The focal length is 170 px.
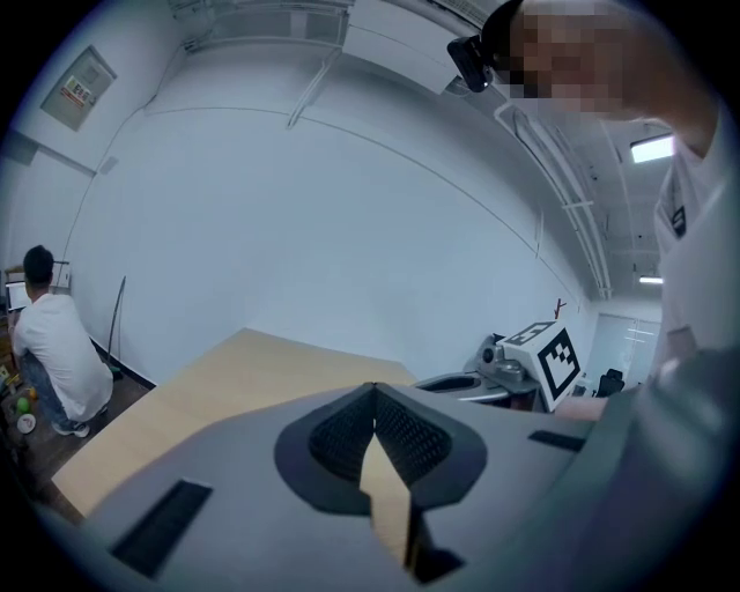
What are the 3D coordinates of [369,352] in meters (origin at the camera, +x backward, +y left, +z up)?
(-1.006, 0.005, -0.337)

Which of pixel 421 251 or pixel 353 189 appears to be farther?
pixel 421 251

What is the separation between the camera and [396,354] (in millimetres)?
1053

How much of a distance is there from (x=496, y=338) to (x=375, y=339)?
0.98 m

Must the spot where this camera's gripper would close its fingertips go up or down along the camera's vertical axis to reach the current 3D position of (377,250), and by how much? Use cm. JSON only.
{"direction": "up", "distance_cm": 30.9}

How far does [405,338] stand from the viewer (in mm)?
1060

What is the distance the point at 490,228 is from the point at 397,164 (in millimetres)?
880

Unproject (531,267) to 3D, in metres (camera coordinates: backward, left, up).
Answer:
(-1.392, -1.638, 0.284)

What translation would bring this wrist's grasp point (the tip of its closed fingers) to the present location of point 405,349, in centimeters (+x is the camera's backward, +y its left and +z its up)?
(-95.7, -21.4, -29.2)

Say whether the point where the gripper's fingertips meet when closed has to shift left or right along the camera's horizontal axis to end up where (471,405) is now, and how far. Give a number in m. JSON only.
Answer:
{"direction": "right", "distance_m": 0.043}

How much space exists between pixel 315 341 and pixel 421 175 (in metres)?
1.23

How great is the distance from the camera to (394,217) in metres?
0.97

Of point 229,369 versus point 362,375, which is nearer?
point 229,369

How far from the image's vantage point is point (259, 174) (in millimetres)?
750

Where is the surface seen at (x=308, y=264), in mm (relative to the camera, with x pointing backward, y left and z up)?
(-877, 325, 164)

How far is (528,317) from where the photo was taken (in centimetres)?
144.5

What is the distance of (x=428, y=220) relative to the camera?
103.1cm

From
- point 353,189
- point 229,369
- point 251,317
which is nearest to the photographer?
point 229,369

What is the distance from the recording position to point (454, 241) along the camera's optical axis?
1.10m

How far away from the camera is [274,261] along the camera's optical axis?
32.71 inches

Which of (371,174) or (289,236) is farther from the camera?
(371,174)

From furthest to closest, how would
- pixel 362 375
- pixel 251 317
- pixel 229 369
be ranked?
1. pixel 251 317
2. pixel 362 375
3. pixel 229 369

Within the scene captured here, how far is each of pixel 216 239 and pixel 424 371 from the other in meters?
1.51

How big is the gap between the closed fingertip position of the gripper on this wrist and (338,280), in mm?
846

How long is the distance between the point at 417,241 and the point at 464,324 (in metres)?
0.69

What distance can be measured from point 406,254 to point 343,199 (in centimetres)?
47.9

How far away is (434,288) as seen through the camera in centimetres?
108.3
